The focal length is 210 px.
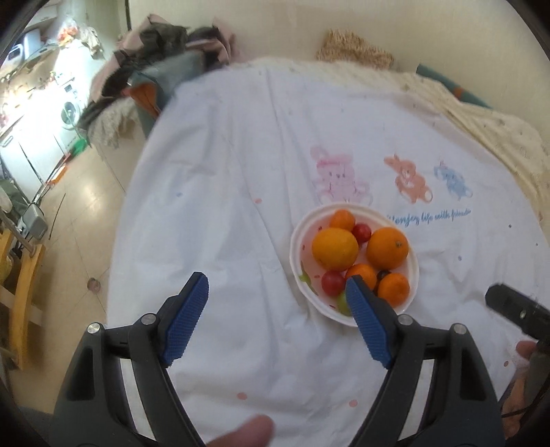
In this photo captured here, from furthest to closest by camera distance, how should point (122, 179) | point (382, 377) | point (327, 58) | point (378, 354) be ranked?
point (327, 58)
point (122, 179)
point (382, 377)
point (378, 354)

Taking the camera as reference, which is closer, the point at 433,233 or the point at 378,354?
the point at 378,354

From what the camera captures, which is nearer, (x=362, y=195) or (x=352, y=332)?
(x=352, y=332)

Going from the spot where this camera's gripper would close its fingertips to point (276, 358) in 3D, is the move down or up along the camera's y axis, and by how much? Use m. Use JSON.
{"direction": "down", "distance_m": 0.115}

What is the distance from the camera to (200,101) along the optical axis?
408 mm

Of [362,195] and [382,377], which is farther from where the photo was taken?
[362,195]

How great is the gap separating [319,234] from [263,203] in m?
0.112

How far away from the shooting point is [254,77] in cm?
58.1

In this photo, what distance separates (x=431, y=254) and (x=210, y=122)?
1.660ft

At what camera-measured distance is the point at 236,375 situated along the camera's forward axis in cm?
17.4

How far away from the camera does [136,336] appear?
57 millimetres

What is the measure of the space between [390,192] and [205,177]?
1.144 ft

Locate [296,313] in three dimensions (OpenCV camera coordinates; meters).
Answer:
(0.024, 0.108, 0.231)

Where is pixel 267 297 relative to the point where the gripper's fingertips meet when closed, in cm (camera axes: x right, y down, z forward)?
(-1.0, 5.7, 11.0)

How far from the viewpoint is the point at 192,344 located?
0.625 feet

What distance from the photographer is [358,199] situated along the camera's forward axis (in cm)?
35.9

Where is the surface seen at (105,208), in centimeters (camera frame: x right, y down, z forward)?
(-98.4, -7.2, 93.0)

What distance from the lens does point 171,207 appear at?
0.302 m

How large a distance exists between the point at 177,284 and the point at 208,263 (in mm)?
49

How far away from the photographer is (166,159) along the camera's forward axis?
13.42 inches

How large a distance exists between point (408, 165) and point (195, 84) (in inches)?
22.66

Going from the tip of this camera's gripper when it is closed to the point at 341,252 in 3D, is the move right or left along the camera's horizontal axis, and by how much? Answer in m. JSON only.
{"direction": "right", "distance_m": 0.078}

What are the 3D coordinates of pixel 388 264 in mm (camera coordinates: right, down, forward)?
(156, 61, 259)

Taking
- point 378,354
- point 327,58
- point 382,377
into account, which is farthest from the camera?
point 327,58

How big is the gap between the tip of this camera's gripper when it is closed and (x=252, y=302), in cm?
12.1

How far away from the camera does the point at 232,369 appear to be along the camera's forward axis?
0.178 metres

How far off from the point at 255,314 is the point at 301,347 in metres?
0.065
